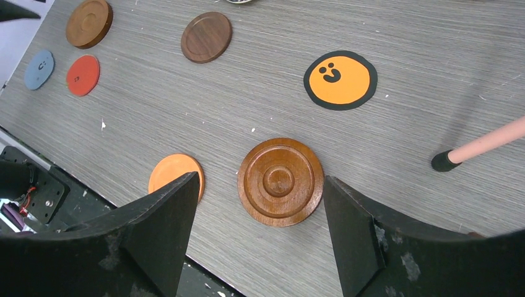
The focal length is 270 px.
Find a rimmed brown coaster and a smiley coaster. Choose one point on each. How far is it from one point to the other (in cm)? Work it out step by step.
Rimmed brown coaster: pixel (281, 176), depth ~ 33.1 cm
Smiley coaster: pixel (342, 74), depth ~ 34.2 cm
Gap in the image plane ~ 15.1 cm
Depth gap = 34.2 - 33.1 = 1.1 cm
Distance = sqrt(gap in the image plane**2 + depth gap**2) = sqrt(15.1**2 + 1.1**2) = 15.1 cm
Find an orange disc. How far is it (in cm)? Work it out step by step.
Location: (84, 70)
Edges: (69, 89), (97, 61)
Apparent span = sqrt((97 - 69)**2 + (89 - 61)**2) = 40 px
True span ~ 7.7 cm
Distance from the camera = focal length * true span / apparent span = 270 * 7.7 / 40 = 52.0 cm
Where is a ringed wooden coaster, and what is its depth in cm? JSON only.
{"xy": [90, 21], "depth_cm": 52.2}
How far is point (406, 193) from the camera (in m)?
0.291
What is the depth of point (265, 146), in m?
0.343
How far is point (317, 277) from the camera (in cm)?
30.0
